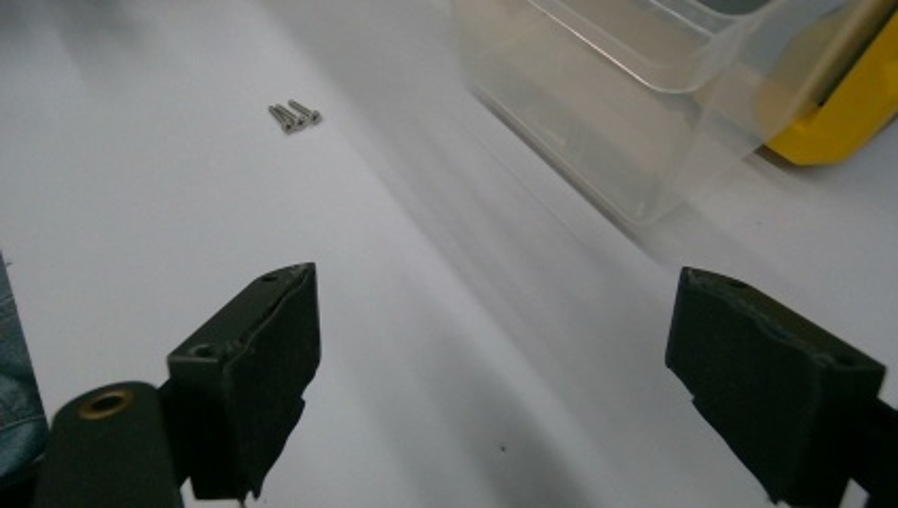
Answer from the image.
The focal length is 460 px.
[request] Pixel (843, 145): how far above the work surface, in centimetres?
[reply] Its height is 2.3 cm.
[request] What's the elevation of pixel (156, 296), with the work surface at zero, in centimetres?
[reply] It's 0.0 cm up.
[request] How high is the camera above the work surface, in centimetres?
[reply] The camera is at 16.1 cm.
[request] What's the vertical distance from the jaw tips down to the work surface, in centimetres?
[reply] I'd estimate 6.1 cm.
